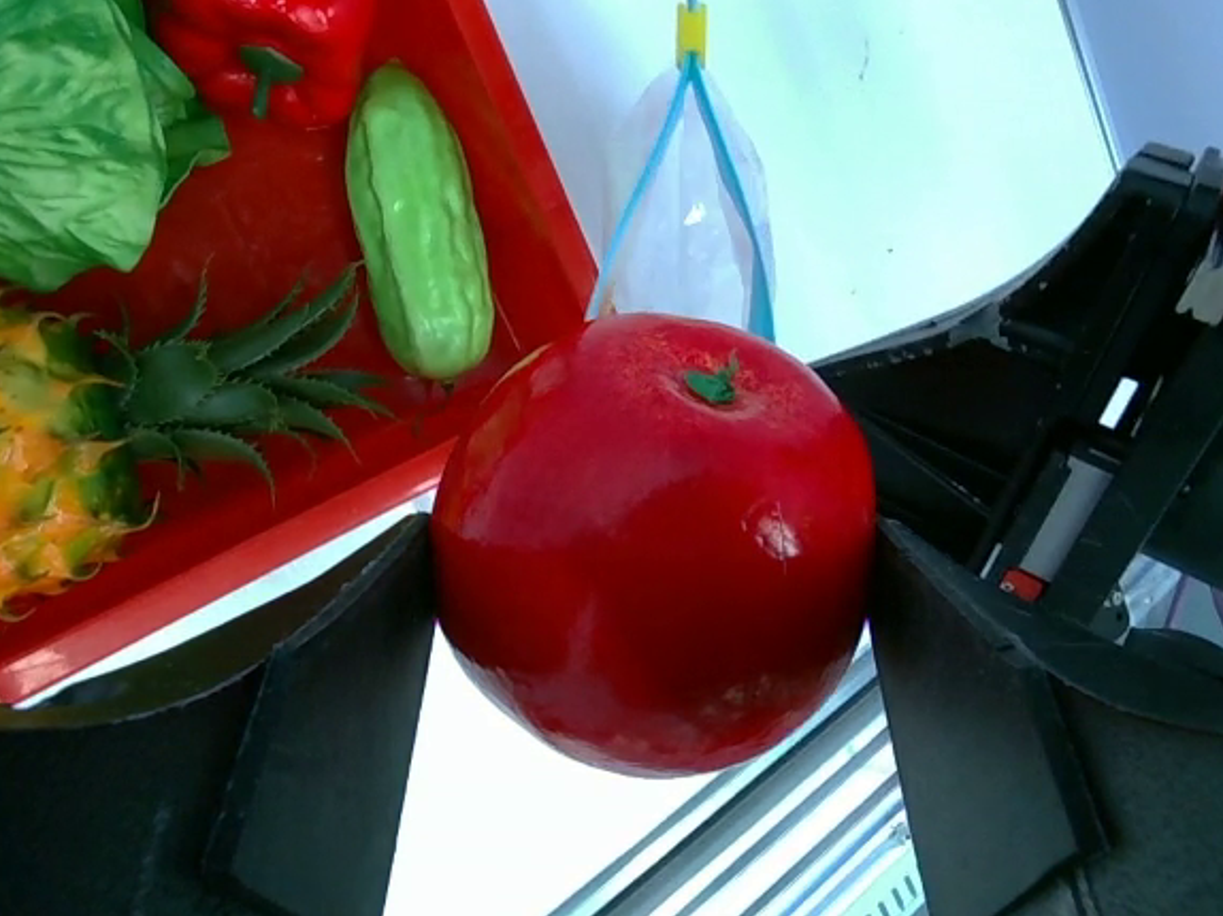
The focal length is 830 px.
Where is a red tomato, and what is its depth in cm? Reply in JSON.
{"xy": [655, 518], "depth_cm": 11.4}
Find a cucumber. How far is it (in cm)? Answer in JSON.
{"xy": [408, 182], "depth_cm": 31.8}
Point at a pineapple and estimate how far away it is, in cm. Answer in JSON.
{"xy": [82, 410], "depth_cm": 24.5}
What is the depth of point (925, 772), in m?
0.112
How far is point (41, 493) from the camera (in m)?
0.237
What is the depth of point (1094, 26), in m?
0.559
